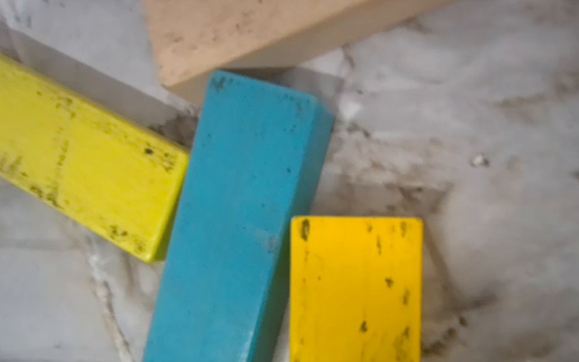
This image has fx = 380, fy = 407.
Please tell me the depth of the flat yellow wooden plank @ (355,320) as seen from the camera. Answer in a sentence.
Along the camera's viewing axis, the flat yellow wooden plank @ (355,320) is 7.8 centimeters out.
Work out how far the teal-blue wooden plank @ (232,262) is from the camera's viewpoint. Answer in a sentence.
The estimated depth of the teal-blue wooden plank @ (232,262) from the camera is 9.5 centimeters.
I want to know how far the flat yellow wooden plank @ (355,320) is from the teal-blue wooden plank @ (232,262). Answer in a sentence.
A straight line from the flat yellow wooden plank @ (355,320) to the teal-blue wooden plank @ (232,262) would be 3.4 centimeters long.
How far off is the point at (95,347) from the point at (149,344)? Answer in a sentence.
The estimated distance from the point at (95,347) to the point at (149,344) is 3.5 centimeters.
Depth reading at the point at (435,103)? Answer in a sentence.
Looking through the camera, the point at (435,103) is about 9.4 centimeters away.
